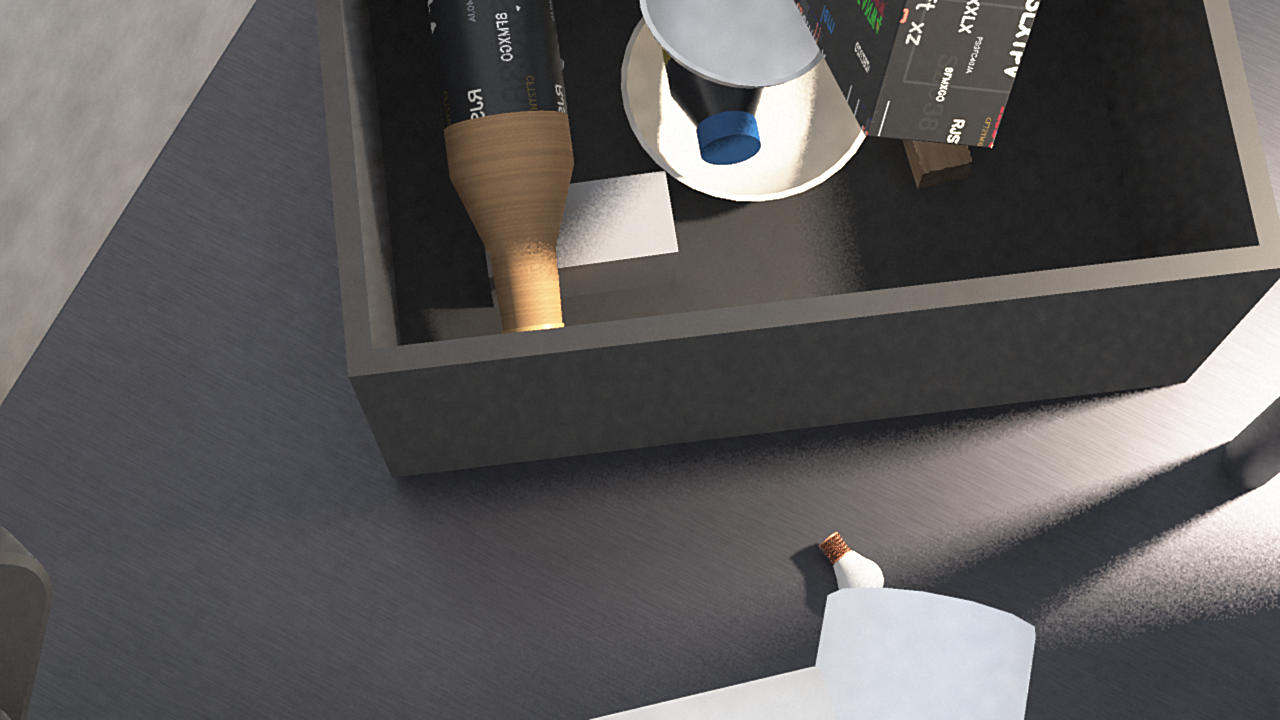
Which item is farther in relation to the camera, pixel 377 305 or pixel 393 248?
pixel 393 248

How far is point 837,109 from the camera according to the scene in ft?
3.48

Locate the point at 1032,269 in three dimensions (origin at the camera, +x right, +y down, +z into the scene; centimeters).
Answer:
(20.0, -4.6, 104.7)

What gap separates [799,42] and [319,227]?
26.5 cm

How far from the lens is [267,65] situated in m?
1.08

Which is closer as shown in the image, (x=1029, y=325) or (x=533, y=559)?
(x=1029, y=325)

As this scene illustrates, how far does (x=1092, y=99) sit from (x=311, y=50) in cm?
41.1

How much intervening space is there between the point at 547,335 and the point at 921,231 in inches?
10.73

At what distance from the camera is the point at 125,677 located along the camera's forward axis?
984 millimetres

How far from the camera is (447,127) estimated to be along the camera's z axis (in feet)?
3.19

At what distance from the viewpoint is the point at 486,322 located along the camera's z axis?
1.04 meters

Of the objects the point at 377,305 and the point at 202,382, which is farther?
the point at 202,382

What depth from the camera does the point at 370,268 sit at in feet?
2.94

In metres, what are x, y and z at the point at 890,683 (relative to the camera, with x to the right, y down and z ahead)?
(0.071, 0.091, 0.579)

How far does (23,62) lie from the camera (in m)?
1.44

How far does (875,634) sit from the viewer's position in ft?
1.92

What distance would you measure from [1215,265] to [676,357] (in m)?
0.23
